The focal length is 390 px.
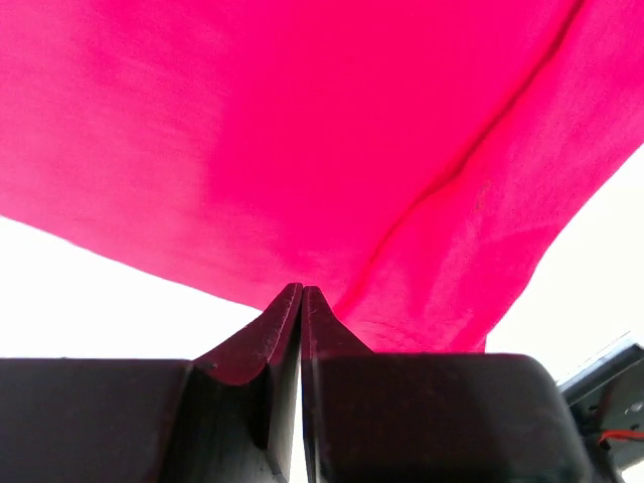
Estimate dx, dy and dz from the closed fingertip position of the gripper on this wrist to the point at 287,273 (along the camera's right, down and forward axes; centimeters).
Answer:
(-1.0, -0.4, 5.7)

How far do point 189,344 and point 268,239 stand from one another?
0.094 metres

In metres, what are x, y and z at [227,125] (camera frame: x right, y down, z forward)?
(-0.038, -0.051, 0.164)

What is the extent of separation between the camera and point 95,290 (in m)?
0.219

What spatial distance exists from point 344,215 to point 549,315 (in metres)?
0.132

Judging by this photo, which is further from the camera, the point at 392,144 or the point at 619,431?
the point at 619,431

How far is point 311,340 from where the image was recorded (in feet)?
0.296

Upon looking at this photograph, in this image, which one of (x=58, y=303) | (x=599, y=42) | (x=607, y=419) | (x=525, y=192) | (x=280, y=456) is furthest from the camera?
(x=607, y=419)

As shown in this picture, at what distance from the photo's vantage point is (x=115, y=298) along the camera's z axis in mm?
222

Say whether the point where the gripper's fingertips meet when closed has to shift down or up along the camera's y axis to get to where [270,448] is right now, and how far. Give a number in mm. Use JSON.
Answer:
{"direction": "down", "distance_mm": 16}

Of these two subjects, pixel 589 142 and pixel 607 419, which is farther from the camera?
pixel 607 419

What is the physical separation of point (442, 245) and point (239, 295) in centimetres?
11.0

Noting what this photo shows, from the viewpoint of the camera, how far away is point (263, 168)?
0.175m

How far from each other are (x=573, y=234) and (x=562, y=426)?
18.9 centimetres

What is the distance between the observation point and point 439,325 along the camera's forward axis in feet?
0.721

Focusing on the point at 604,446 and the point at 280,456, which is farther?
the point at 604,446

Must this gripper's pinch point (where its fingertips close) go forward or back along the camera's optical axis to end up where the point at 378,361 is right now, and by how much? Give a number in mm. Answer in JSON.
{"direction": "back", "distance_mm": 115}

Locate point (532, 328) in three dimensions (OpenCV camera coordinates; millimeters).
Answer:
(124, 46, 224)

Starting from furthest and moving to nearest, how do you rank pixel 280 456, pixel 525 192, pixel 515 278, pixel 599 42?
pixel 515 278
pixel 525 192
pixel 599 42
pixel 280 456

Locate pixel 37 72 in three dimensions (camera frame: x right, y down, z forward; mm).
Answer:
(-112, -70, 155)

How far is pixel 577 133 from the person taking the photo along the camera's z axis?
0.160 m

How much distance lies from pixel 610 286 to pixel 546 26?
0.457ft

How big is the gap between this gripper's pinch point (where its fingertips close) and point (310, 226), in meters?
0.049

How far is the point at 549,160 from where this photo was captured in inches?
6.54

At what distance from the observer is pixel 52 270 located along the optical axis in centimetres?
21.2

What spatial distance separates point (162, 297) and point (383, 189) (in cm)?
13.5

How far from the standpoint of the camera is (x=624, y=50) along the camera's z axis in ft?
0.472
